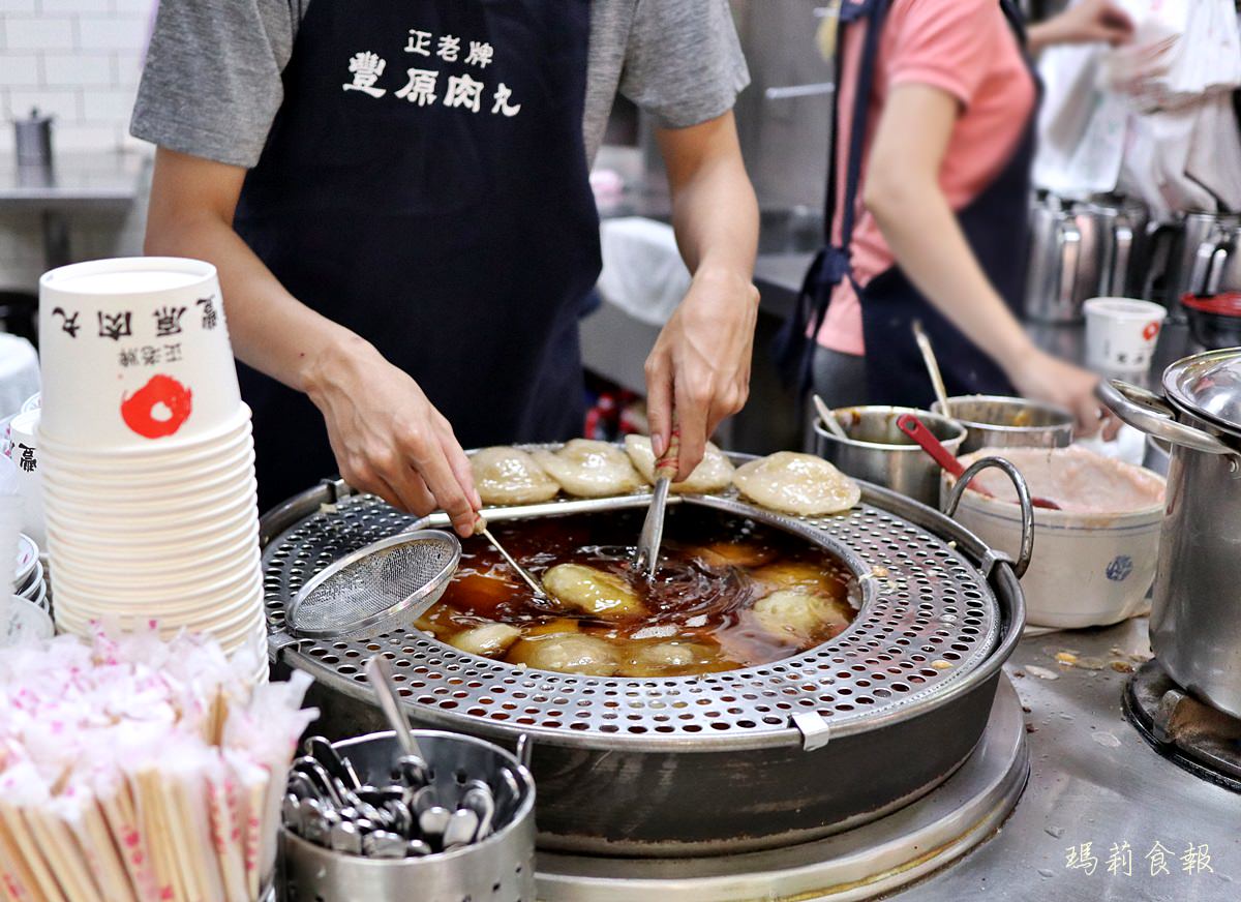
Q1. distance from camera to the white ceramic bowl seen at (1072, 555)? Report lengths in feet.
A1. Approx. 5.2 feet.

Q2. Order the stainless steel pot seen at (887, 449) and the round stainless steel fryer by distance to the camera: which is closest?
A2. The round stainless steel fryer.

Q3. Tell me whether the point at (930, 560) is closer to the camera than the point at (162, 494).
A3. No.

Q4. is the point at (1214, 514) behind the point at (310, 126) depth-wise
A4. No.

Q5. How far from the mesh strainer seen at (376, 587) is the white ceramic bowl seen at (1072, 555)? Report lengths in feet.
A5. Approx. 2.0 feet.

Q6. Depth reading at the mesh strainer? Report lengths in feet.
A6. Approx. 4.5 feet.

